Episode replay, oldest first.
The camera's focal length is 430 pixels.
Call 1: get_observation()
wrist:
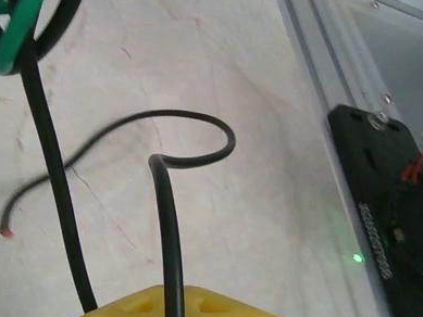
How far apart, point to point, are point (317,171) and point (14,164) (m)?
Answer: Estimated: 0.172 meters.
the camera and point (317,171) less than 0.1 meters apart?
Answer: no
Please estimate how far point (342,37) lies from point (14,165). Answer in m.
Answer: My estimate is 0.307 meters.
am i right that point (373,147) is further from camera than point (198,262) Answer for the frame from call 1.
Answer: yes
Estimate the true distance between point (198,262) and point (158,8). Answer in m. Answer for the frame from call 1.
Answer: Looks like 0.176 meters.
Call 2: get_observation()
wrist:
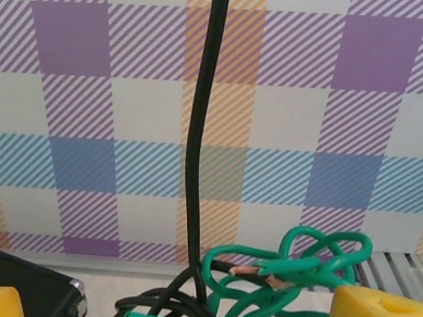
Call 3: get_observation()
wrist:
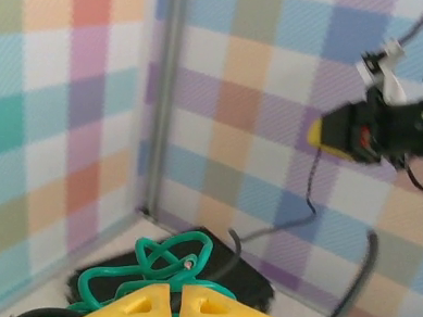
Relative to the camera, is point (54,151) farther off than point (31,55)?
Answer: yes
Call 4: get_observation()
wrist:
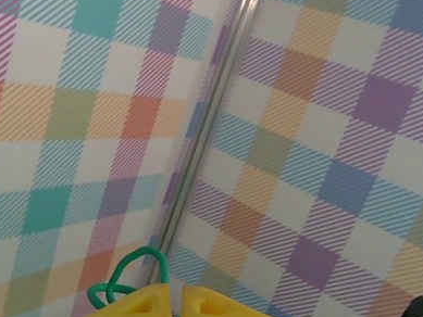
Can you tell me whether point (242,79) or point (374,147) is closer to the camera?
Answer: The closer one is point (374,147).
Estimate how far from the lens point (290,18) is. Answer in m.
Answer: 0.899 meters, roughly.
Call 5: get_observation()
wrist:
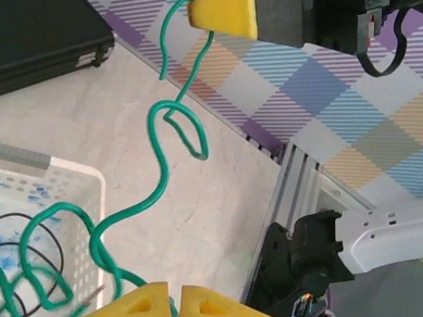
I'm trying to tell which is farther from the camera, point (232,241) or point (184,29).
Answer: The more distant is point (184,29).
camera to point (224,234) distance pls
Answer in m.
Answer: 0.644 meters from the camera.
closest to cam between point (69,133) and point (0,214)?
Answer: Point (0,214), by the look of it.
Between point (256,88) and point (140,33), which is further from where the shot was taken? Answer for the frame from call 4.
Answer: Point (256,88), I'd say.
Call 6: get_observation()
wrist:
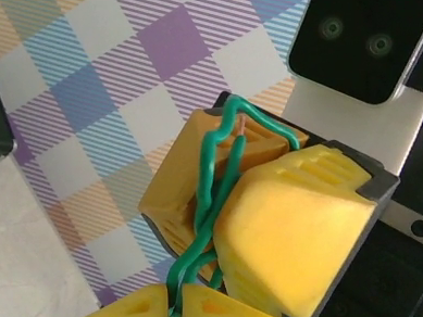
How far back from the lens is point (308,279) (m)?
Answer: I'd say 0.097 meters.
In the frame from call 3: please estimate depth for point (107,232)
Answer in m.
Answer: Roughly 0.915 meters from the viewpoint.
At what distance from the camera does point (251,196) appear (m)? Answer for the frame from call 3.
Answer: The camera is 0.900 meters from point (251,196).
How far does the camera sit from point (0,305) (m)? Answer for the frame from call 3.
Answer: Approximately 0.688 meters.
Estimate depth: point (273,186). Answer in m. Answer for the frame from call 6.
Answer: Maybe 0.090 meters.
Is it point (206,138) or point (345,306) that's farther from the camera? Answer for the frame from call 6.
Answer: The farther one is point (345,306).
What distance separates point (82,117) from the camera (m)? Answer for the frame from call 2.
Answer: The depth is 0.537 meters.
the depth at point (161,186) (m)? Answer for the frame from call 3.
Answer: About 1.012 meters.
